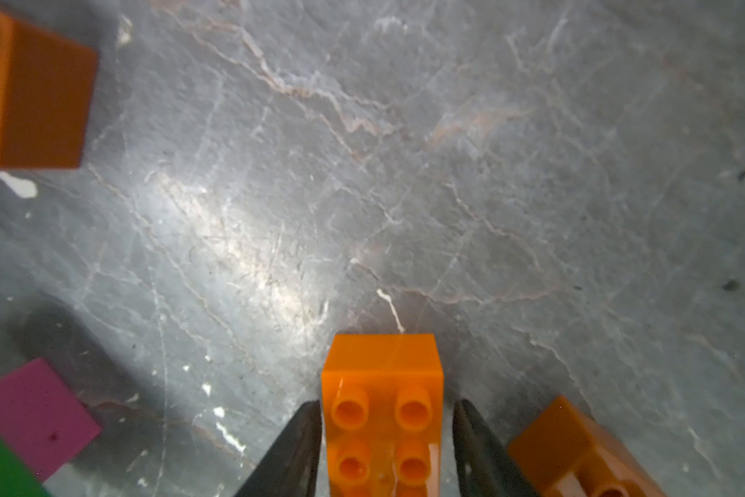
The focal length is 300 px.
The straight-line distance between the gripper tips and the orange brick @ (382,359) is 26mm.
